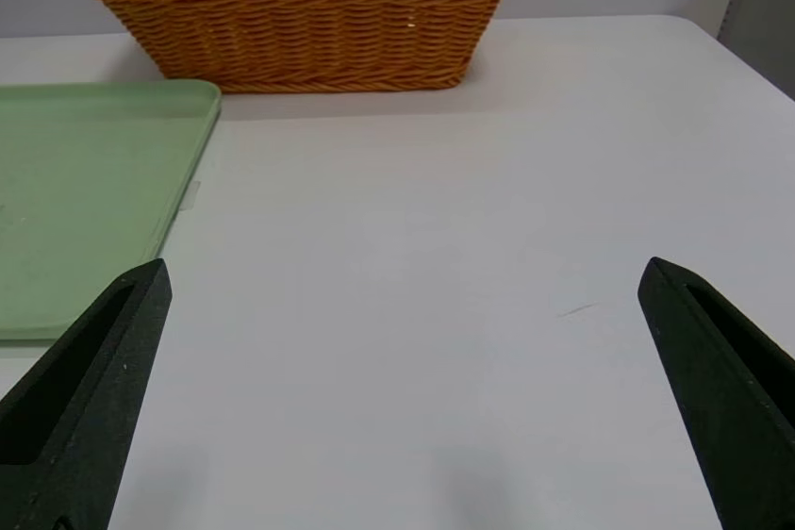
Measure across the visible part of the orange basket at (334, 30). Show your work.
True size ≈ 24.3 cm
Edge pixels: (126, 27), (485, 27)
Size in pixels = 485 - 126 = 359 px
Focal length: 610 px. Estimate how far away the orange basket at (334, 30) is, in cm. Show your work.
Distance = focal length × true size / size in pixels = 610 × 24.3 / 359 = 41.3 cm
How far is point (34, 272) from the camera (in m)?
0.31
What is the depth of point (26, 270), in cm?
30.9
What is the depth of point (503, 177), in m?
0.36
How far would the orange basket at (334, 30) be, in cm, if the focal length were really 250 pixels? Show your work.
Distance = focal length × true size / size in pixels = 250 × 24.3 / 359 = 16.9 cm
